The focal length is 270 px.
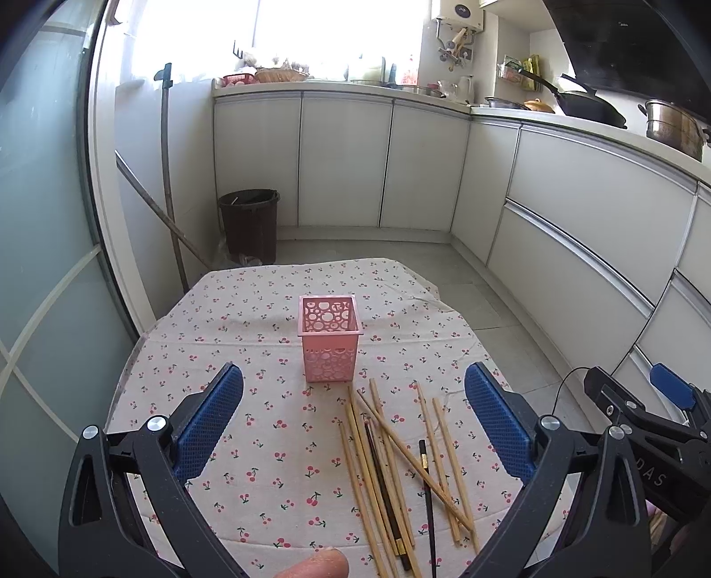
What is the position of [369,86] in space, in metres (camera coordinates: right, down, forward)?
(0.060, -0.875, 0.935)

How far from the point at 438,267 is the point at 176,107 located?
1263 millimetres

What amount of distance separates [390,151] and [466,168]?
0.393m

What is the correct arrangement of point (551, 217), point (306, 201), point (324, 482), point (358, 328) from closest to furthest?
point (324, 482) → point (358, 328) → point (551, 217) → point (306, 201)

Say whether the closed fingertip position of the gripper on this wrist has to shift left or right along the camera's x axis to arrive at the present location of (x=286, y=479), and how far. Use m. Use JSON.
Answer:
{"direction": "left", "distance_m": 0.076}

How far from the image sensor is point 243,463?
25.3 cm

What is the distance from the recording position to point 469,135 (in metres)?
1.100

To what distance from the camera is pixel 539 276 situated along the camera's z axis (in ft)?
2.570

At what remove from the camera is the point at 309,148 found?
107.5cm

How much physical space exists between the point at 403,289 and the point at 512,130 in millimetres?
835

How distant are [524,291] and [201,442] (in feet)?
3.419

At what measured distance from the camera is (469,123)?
3.512ft

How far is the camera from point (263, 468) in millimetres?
252

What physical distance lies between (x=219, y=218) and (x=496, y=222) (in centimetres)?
124.2

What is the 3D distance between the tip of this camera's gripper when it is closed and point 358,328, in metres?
0.195

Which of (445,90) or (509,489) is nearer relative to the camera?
(509,489)

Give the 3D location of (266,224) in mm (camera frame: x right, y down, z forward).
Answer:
(-342, -255, 1005)

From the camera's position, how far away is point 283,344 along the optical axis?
0.423 m

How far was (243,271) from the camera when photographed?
1.934ft

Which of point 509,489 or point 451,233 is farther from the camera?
point 451,233

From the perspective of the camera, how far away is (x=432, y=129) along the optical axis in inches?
42.64

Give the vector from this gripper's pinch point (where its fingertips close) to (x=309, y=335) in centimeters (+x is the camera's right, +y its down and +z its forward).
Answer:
(-5.3, 1.7, 18.3)

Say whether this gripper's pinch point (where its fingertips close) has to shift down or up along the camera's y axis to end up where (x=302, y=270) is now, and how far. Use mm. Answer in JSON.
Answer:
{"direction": "up", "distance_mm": 80}

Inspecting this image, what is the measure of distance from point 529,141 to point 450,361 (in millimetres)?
859

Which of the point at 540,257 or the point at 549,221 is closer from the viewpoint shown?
the point at 549,221

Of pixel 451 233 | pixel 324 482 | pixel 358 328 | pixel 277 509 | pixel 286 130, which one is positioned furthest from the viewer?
pixel 451 233

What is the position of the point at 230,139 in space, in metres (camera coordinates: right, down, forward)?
(-0.548, -0.663, 0.984)
